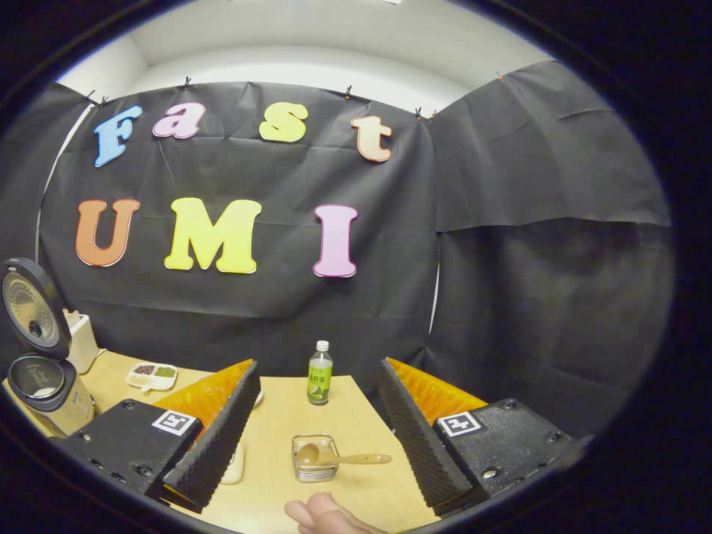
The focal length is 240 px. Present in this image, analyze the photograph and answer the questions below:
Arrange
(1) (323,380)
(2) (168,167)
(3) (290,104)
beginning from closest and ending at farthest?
1. (1) (323,380)
2. (2) (168,167)
3. (3) (290,104)

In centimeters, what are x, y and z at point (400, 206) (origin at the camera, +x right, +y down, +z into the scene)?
(20.2, -29.7, 100.1)

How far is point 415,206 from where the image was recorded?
40.05 inches

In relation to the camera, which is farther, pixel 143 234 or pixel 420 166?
pixel 420 166

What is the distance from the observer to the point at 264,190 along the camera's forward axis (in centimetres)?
83.9

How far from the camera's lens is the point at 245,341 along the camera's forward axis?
791mm

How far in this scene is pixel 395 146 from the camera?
102.1 centimetres

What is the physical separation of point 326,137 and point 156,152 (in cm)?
74.8

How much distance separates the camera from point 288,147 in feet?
2.81

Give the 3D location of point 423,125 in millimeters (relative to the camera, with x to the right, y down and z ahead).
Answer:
(418, -895, 1079)

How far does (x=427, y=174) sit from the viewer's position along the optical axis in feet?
3.44

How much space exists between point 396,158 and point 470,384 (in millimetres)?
1151

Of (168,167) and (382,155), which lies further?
(382,155)

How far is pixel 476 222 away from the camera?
83.5cm

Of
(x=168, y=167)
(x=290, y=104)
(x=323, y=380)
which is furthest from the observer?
(x=290, y=104)

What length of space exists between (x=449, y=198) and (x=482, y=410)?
1.06 meters

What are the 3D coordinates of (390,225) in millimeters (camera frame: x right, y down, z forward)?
(148, -195, 983)

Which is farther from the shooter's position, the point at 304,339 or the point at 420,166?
the point at 420,166

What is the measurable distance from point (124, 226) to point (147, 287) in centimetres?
28.9

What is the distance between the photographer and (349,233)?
92.8cm

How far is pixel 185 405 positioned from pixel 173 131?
1.10 m

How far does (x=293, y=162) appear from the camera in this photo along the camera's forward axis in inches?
34.24

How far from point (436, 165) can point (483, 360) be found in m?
1.01
